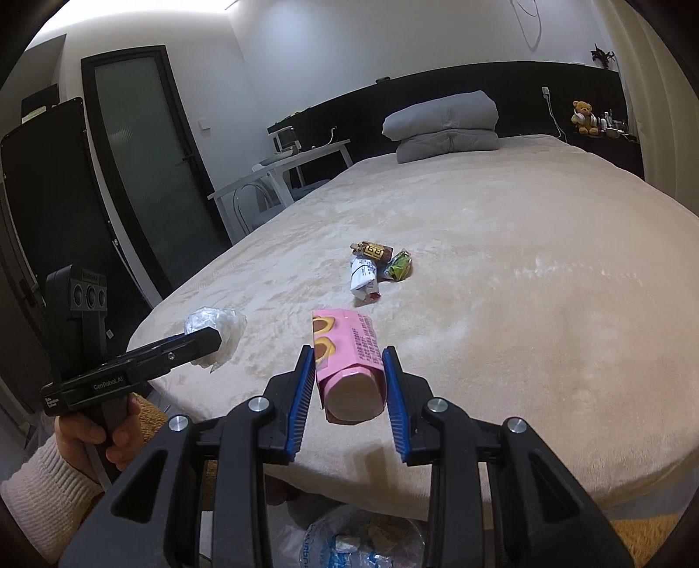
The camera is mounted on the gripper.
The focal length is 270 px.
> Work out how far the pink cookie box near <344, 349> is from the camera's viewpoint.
about 0.11m
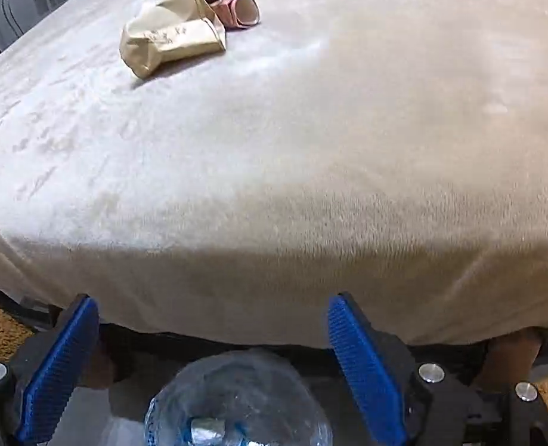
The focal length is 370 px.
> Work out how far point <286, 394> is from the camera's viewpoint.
about 0.48m
